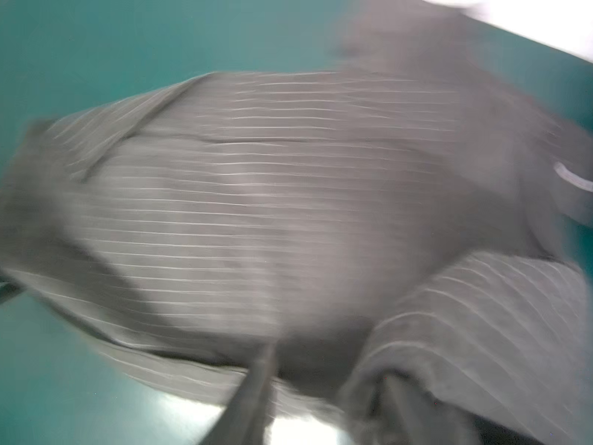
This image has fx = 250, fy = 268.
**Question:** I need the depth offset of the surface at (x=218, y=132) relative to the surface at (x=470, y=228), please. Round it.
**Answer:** 2 in.

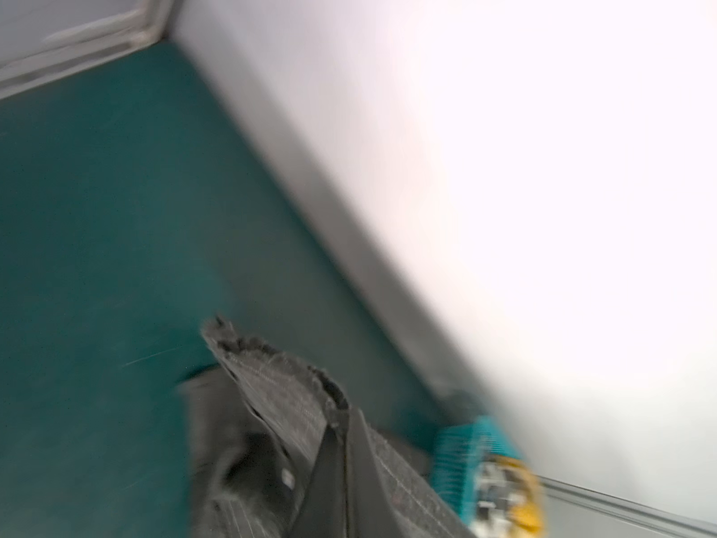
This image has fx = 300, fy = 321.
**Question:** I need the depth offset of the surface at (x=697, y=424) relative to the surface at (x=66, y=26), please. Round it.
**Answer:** 6 in.

